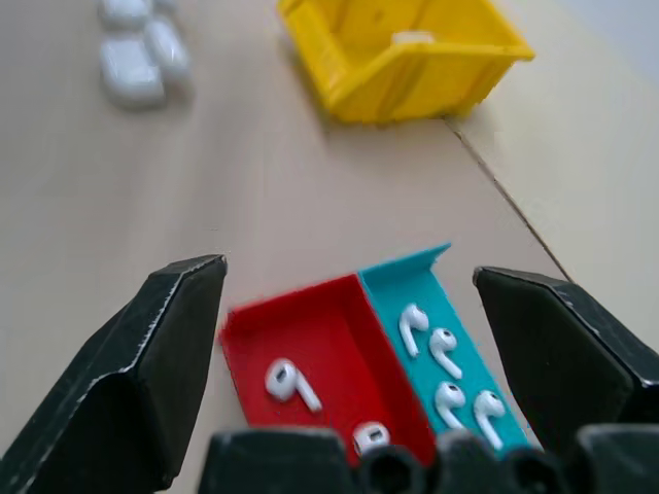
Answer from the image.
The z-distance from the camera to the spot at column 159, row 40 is 0.277 metres.
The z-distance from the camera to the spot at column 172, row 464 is 0.066 metres.
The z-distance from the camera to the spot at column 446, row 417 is 0.218 metres.
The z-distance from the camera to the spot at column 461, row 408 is 0.227 metres.
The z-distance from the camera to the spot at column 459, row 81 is 0.341 metres.
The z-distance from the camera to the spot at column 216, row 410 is 0.193 metres.
